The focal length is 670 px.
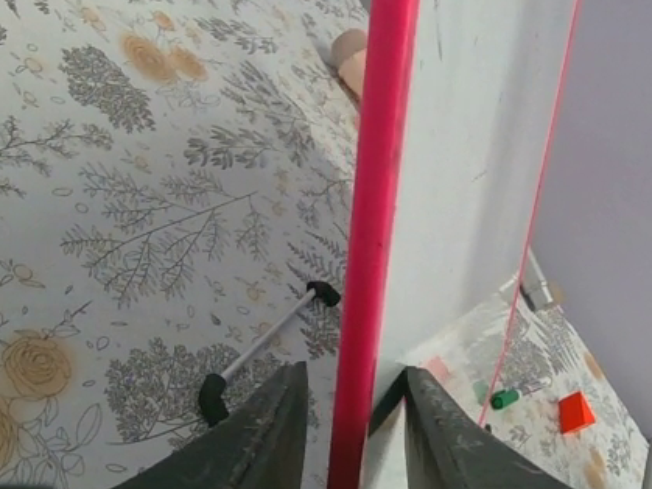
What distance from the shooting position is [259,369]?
0.359m

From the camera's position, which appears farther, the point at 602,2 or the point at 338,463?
the point at 602,2

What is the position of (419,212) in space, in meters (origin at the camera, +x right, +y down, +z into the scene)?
(0.017, -0.006, 0.123)

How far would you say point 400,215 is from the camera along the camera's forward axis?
4.36 inches

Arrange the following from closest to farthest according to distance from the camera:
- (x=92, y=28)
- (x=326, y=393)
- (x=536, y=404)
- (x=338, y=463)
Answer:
1. (x=338, y=463)
2. (x=326, y=393)
3. (x=92, y=28)
4. (x=536, y=404)

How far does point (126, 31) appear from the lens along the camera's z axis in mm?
453

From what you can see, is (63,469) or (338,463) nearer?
(338,463)

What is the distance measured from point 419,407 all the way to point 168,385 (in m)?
0.218

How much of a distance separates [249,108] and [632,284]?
56.0 centimetres

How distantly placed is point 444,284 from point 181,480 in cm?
9.0

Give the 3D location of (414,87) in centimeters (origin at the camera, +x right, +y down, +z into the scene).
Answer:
(1.4, -2.4, 10.6)

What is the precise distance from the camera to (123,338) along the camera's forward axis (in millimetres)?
305

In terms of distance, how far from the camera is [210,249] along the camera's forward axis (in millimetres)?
388

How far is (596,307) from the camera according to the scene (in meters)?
0.845

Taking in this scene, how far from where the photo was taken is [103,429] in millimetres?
270

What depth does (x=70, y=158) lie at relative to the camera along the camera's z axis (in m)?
0.346

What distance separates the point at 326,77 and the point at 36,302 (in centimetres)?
44.6

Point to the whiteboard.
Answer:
(476, 105)
